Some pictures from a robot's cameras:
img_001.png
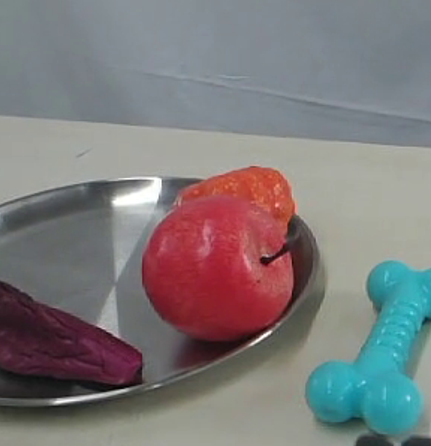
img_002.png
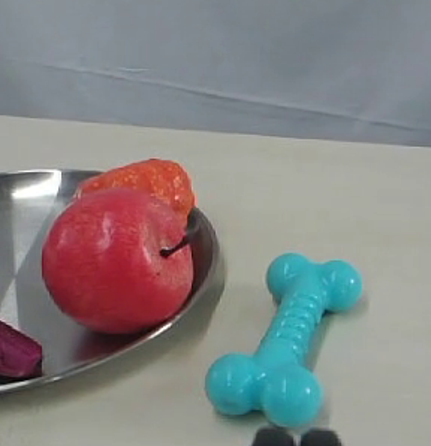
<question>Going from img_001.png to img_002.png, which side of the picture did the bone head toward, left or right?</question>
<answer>Left.</answer>
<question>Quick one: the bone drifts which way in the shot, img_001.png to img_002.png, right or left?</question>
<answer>Left.</answer>
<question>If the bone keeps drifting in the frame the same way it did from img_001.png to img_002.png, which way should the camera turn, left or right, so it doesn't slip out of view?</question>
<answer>Left.</answer>
